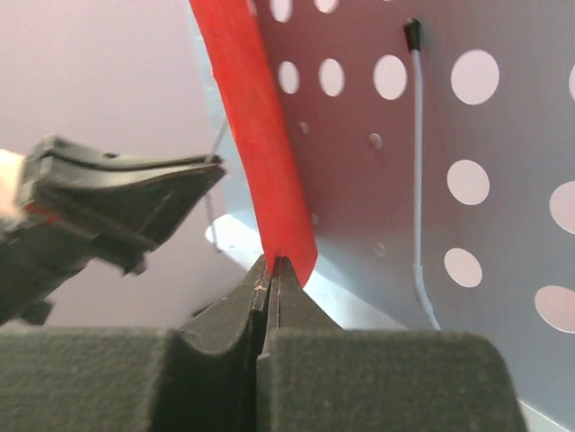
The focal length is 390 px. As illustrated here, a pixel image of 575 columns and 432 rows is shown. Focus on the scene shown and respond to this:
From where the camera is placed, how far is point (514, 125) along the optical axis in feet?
0.465

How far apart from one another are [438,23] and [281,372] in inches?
6.49

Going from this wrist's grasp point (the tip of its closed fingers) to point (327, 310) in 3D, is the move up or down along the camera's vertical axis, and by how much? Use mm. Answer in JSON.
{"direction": "down", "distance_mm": 49}

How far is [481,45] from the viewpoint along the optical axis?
0.469 feet

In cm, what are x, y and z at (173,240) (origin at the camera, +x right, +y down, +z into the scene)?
(-25.1, 5.4, 86.2)

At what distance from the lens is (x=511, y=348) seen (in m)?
0.174

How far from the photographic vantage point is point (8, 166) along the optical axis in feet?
0.796

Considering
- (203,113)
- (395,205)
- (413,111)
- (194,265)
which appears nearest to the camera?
(413,111)

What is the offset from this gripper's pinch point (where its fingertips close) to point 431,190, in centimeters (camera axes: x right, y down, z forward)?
(7.4, -3.0, 3.6)

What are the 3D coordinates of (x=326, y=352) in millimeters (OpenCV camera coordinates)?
(3, 11, 33)

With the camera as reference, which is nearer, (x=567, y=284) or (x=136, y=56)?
(x=567, y=284)

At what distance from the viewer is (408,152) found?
0.190 metres

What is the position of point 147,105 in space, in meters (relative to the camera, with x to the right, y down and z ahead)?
(-0.270, -0.212, 0.749)

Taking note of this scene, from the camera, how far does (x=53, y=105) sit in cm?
63.3

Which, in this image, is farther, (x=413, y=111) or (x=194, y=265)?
(x=194, y=265)

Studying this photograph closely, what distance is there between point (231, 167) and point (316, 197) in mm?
146

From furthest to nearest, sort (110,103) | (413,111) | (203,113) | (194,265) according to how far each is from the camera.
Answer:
(194,265) → (203,113) → (110,103) → (413,111)

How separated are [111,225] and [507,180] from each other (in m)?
0.245

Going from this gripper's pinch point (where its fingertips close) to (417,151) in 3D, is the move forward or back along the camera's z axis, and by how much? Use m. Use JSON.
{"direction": "forward", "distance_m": 0.033}

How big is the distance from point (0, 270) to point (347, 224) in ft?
0.811

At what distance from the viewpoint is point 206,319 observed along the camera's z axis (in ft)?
0.278

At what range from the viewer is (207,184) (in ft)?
0.989

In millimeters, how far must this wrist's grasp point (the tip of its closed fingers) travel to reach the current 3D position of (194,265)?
802

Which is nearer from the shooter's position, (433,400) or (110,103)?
(433,400)

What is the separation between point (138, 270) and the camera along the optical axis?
0.299m

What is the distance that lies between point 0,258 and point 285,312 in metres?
0.274

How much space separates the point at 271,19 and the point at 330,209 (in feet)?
0.418
